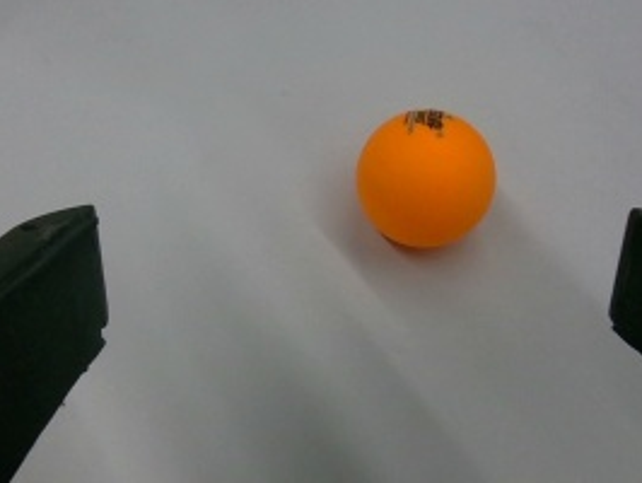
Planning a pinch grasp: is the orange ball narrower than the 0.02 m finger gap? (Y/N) N
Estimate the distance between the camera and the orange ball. 0.136 m
